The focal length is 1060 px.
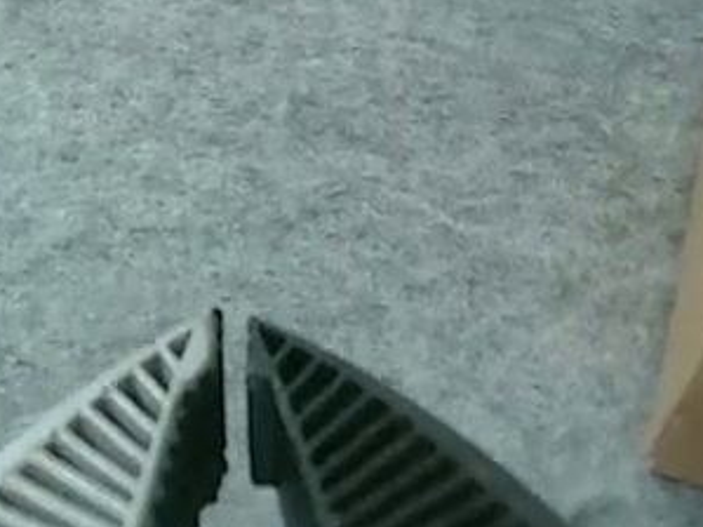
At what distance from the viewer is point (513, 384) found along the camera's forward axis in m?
0.278

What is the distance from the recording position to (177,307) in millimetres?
290

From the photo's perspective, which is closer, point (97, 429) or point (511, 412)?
point (97, 429)

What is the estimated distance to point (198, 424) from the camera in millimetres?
122

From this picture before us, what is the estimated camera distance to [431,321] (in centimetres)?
29.0

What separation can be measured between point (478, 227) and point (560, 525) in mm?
216

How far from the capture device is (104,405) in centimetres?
11.8

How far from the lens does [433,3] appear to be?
0.376 metres

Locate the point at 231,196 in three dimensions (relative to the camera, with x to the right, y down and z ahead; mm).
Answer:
(-36, -20, 315)

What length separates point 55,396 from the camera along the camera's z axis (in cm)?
27.3

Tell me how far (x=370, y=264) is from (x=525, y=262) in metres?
0.045

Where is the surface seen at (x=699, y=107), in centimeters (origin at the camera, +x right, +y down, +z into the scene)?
(11.4, -5.1, 34.7)

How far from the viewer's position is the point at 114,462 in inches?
4.22

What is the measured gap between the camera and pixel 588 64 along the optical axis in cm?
35.8

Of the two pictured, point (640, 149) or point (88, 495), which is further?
point (640, 149)

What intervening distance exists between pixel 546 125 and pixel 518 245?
52 millimetres

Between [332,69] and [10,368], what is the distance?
0.471 feet

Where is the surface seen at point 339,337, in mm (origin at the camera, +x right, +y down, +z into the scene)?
(-3, 20, 285)

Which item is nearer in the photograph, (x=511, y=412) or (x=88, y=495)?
(x=88, y=495)

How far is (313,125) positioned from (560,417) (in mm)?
122

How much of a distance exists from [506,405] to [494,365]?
0.012 meters
